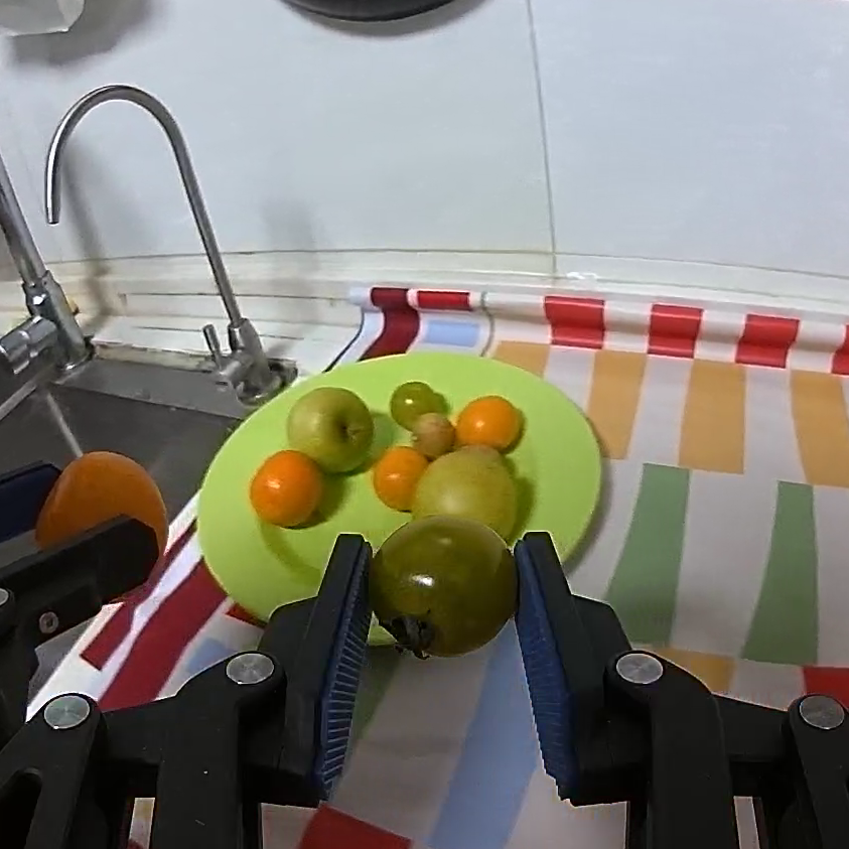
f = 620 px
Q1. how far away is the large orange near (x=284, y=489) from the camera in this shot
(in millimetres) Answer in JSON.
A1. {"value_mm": 304}

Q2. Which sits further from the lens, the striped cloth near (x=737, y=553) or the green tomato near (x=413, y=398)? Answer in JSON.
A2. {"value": "green tomato"}

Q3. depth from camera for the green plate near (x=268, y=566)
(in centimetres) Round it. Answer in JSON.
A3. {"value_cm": 29}

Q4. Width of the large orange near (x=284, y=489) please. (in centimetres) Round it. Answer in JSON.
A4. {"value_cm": 4}

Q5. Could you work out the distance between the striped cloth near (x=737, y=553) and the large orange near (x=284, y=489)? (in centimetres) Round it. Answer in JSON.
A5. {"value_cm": 23}

